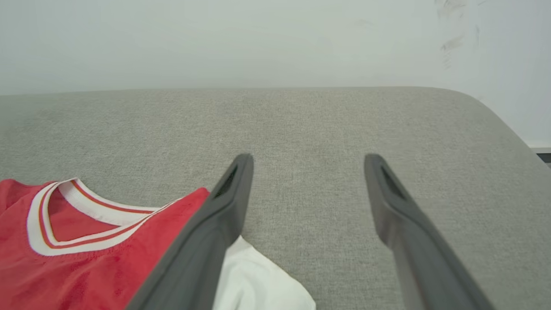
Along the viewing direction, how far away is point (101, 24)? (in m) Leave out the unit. 0.613
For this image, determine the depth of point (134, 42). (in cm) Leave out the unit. 63.1
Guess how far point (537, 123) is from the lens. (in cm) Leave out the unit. 66.6
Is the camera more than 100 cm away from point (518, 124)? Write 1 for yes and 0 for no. 0
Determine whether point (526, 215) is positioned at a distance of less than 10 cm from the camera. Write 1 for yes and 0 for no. 0
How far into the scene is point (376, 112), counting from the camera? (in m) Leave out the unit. 0.389
